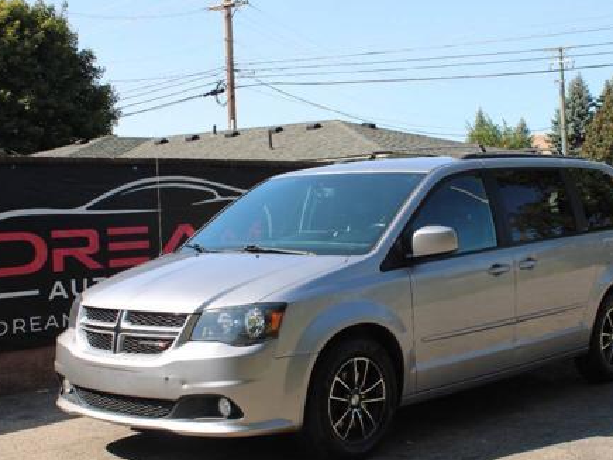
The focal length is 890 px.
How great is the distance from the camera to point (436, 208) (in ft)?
20.0

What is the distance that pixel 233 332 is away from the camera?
4960mm

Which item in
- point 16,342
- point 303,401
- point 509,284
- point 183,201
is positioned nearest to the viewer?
point 303,401

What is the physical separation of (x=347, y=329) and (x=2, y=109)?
33.2 metres

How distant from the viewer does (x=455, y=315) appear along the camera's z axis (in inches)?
233

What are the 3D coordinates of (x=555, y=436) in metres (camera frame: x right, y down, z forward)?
(1.66, 1.38, 5.86)

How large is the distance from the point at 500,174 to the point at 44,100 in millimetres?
32420

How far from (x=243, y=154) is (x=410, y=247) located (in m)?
22.6

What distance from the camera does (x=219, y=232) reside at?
6604 mm

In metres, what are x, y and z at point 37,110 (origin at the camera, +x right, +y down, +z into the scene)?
(-10.65, -4.72, 36.28)

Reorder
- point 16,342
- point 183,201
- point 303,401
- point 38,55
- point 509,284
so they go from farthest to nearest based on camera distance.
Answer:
point 38,55, point 183,201, point 16,342, point 509,284, point 303,401

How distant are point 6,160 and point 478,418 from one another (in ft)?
15.2

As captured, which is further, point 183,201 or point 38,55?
point 38,55

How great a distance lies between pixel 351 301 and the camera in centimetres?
529

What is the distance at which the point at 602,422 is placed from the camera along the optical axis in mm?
6182

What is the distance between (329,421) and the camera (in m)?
5.19

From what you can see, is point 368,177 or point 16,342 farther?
point 16,342

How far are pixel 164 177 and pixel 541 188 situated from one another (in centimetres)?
397

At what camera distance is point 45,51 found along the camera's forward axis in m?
37.3

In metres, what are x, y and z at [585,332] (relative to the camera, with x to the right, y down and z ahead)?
(2.26, 0.83, 7.11)

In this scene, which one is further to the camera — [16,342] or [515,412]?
[16,342]

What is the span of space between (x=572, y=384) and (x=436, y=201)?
247 cm

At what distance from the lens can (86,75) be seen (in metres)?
38.7
